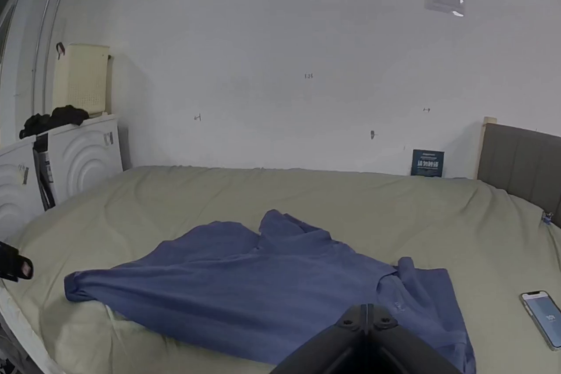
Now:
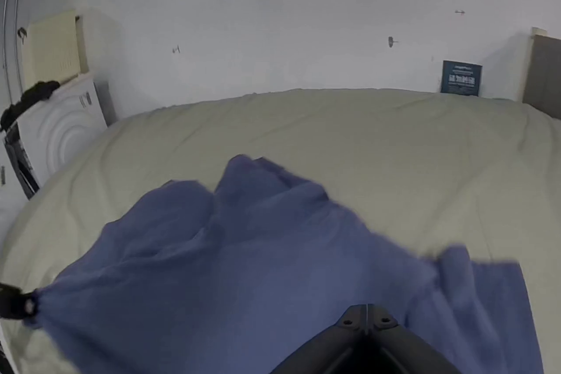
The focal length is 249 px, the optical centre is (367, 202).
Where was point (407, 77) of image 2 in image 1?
[384, 162]
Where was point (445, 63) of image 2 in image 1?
[415, 151]
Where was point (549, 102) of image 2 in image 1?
[496, 176]
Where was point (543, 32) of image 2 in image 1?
[493, 120]
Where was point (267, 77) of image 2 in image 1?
[272, 155]
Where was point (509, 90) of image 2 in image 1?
[466, 171]
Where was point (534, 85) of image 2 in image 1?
[484, 163]
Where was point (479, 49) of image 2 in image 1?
[442, 138]
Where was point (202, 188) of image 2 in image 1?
[245, 227]
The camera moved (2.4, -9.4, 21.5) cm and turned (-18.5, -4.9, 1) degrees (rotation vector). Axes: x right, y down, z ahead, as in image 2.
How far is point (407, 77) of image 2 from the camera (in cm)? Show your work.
Match in image 1: (384, 162)
Lens distortion: too large to triangulate
Estimated depth ≈ 95.0 cm
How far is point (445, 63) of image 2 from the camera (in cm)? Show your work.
Match in image 1: (415, 151)
Lens distortion: too large to triangulate
Estimated depth ≈ 90.3 cm
